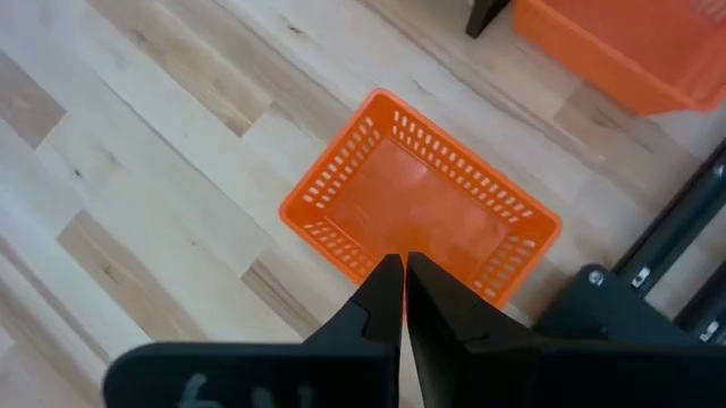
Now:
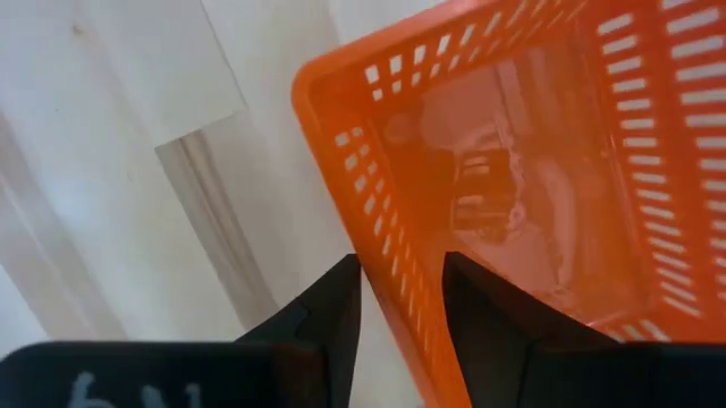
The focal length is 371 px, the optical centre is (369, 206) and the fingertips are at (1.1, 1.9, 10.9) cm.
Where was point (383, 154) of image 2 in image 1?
[340, 225]
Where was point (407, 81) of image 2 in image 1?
[328, 189]
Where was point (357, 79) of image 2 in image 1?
[304, 202]
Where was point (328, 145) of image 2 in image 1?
[310, 236]
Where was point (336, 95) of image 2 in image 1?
[300, 213]
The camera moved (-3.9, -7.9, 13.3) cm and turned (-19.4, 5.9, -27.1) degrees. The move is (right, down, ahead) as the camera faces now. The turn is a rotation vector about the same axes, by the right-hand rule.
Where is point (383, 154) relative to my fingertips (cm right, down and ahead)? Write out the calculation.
Match in image 1: (340, 225)
Lens distortion: small
Corrected for the turn = (340, 225) rotated by (19.4, -5.9, 27.1) degrees = (325, 74)
Shift in y = 74 − 154 = -80 px
Pixels from centre = 74 − 206 = -132 px
Depth = (focal length × move down − pixels from centre × move ahead) ÷ shift = (371 × (-7.9) − (-132) × 13.3) ÷ (-80) = (-2930.9 − (-1755.6)) ÷ (-80) = -1175.3 ÷ (-80) = 14.7 cm
Right of the camera = (x − centre x) × depth ÷ focal length = (383 − 369) × 14.7 ÷ 371 = 0.6 cm
Down from the camera = (y − centre y) × depth ÷ focal length = (154 − 206) × 14.7 ÷ 371 = -2.1 cm
Offset = (right, down, depth) − fingertips = (0.6, -2.1, 14.7) − (1.1, 1.9, 10.9) = (-0.5, -4.0, 3.8) cm
Would closing now pinch that exact spot? no
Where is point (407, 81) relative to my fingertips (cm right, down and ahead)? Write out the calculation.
Match in image 1: (328, 189)
Lens distortion: small
Corrected for the turn = (328, 189) rotated by (19.4, -5.9, 27.1) degrees = (330, 31)
Shift in x = 330 − 407 = -77 px
Pixels from centre = 330 − 369 = -39 px
Depth = (focal length × move right − pixels from centre × move ahead) ÷ shift = (371 × (-3.9) − (-39) × 13.3) ÷ (-77) = (-1446.9 − (-518.7)) ÷ (-77) = -928.2 ÷ (-77) = 12.1 cm
Right of the camera = (x − centre x) × depth ÷ focal length = (407 − 369) × 12.1 ÷ 371 = 1.2 cm
Down from the camera = (y − centre y) × depth ÷ focal length = (81 − 206) × 12.1 ÷ 371 = -4.1 cm
Offset = (right, down, depth) − fingertips = (1.2, -4.1, 12.1) − (1.1, 1.9, 10.9) = (0.1, -6.0, 1.2) cm
Would closing now pinch that exact spot? no
